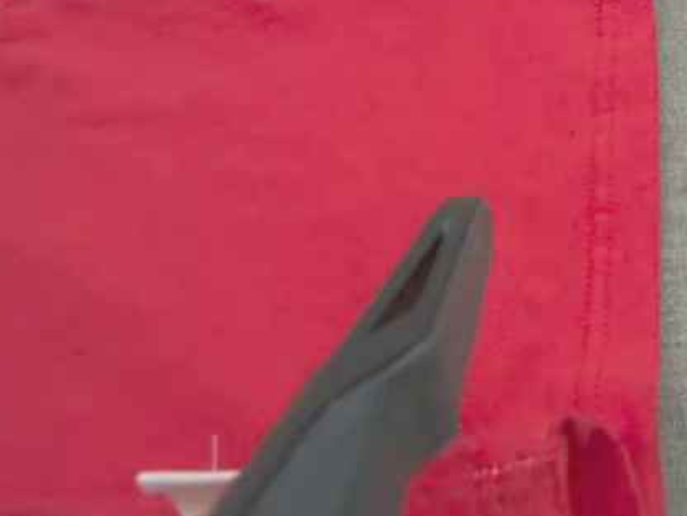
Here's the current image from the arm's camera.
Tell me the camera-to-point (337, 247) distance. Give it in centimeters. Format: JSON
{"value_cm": 21.6}

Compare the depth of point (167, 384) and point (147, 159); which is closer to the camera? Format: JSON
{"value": "point (167, 384)"}

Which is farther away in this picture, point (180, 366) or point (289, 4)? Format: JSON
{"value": "point (289, 4)"}

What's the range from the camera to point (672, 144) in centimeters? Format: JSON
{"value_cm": 19.7}

